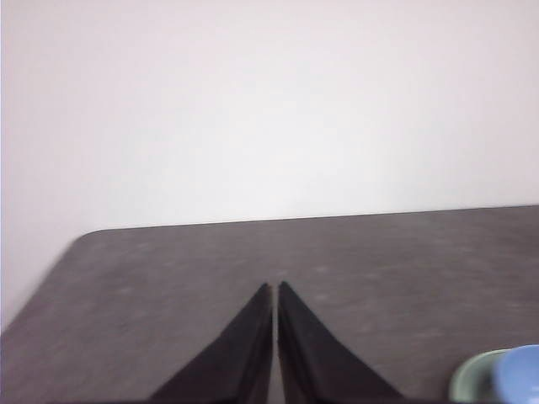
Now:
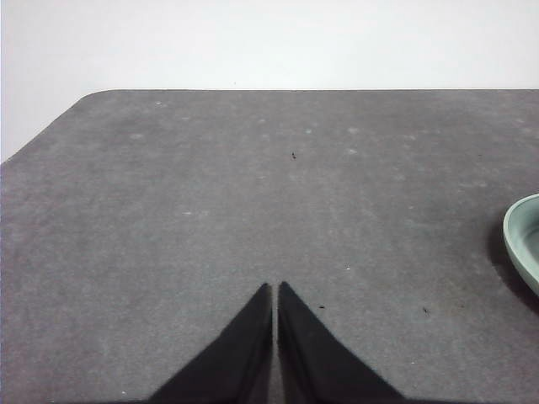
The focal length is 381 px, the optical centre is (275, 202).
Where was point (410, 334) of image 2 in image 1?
out of view
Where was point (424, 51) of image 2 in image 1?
[376, 185]
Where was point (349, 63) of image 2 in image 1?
[313, 198]
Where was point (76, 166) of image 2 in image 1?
[65, 336]
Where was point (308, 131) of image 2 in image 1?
[279, 274]
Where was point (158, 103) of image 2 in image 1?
[141, 245]
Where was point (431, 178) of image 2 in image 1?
[388, 327]
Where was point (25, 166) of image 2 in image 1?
[18, 339]
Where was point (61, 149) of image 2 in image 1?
[51, 314]
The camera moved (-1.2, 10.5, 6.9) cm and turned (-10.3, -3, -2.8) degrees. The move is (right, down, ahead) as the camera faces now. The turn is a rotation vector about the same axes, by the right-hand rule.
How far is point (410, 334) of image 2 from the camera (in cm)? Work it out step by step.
Match in image 1: out of view, so can't triangulate
Estimated depth ≈ 25.2 cm
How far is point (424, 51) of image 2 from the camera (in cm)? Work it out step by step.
Match in image 1: (376, 185)
Lens distortion: small
With the camera's turn undone = (376, 185) rotated by (10.3, 3, 2.8) degrees = (403, 120)
Disparity in y = 120 − 51 = 69 px
Pixels from centre = 120 − 202 = -82 px
Depth = (focal length × move down − pixels from centre × move ahead) / disparity = (381 × 10.5 − (-82) × 6.9) / 69 = (4000.5 − (-565.8)) / 69 = 4566.3 / 69 = 66.2 cm
